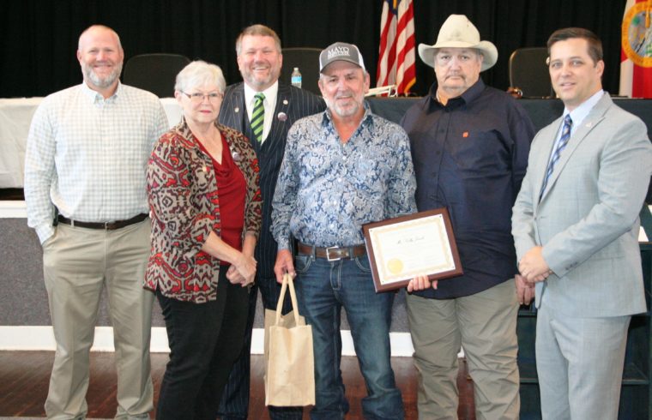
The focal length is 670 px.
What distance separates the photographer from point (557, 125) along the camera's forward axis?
7.98ft

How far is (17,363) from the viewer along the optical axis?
4.12 metres

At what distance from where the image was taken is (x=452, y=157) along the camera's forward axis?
2.65m

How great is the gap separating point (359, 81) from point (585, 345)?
1.25m

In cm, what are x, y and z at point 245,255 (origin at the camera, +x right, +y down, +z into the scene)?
(-31, 17, 257)

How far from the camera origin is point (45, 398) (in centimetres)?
357

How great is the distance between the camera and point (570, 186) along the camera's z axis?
2264 millimetres

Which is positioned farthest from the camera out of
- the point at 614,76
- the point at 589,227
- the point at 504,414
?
the point at 614,76

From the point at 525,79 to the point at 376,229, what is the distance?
365 cm

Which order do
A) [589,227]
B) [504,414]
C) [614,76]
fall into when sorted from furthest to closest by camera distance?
1. [614,76]
2. [504,414]
3. [589,227]

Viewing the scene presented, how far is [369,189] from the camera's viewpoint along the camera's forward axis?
254cm

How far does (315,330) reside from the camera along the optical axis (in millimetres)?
2682

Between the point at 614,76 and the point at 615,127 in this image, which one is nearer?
the point at 615,127

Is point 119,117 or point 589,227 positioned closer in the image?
point 589,227

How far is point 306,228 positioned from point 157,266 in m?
0.57

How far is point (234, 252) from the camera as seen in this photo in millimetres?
2471

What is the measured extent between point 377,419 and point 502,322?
0.62m

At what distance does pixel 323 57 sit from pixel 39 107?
129cm

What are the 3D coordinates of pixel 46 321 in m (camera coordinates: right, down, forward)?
(-1.79, 0.71, 4.31)

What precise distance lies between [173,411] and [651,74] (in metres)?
4.83

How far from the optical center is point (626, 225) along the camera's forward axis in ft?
7.11

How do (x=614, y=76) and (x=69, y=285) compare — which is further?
(x=614, y=76)

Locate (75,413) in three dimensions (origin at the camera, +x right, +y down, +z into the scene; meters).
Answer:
(-1.14, 0.93, 3.07)
